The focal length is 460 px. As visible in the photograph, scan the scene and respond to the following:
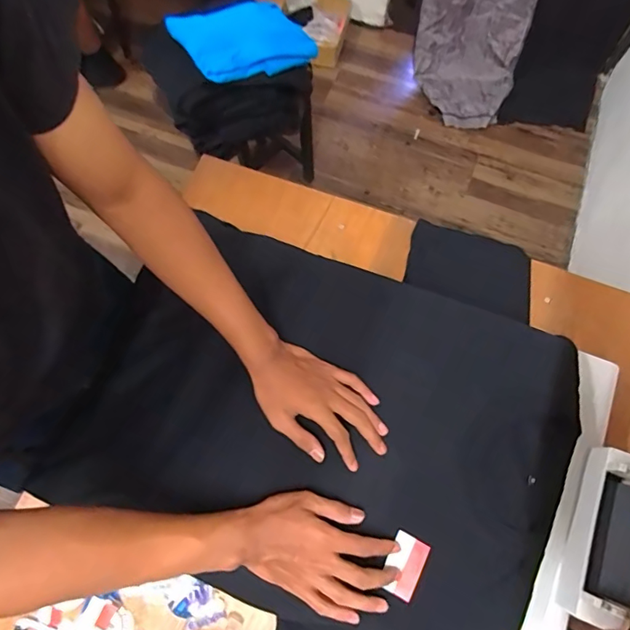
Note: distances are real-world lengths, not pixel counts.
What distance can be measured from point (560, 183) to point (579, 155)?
0.518 ft

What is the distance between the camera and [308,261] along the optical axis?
26.46 inches

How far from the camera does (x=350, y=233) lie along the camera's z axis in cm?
77.0

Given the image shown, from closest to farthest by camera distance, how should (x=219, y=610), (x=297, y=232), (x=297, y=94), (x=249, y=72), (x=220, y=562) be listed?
1. (x=220, y=562)
2. (x=219, y=610)
3. (x=297, y=232)
4. (x=249, y=72)
5. (x=297, y=94)

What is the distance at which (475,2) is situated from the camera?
5.516 ft

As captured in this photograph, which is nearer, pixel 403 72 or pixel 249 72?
pixel 249 72

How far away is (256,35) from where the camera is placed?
1.053 metres

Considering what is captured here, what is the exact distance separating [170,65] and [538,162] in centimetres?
158.0

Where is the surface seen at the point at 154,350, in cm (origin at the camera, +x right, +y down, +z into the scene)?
(-25.5, 5.7, 72.8)

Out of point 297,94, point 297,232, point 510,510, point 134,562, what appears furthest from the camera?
point 297,94

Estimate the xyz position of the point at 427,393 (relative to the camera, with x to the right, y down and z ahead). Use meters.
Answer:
(0.148, 0.103, 0.618)

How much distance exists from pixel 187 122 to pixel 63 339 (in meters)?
0.715

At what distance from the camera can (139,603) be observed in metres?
0.611

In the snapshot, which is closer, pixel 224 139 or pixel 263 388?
pixel 263 388

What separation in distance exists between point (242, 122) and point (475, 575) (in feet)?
3.154

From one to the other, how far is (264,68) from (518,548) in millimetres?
1015

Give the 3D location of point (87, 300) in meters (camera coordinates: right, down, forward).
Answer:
(-0.257, -0.017, 0.517)

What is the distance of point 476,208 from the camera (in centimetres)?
171.6

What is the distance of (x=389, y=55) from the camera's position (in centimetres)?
192.0

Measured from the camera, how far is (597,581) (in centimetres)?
54.9

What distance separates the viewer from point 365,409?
0.557 meters

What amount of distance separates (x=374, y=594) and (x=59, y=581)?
31.3 centimetres

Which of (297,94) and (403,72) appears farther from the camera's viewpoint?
(403,72)
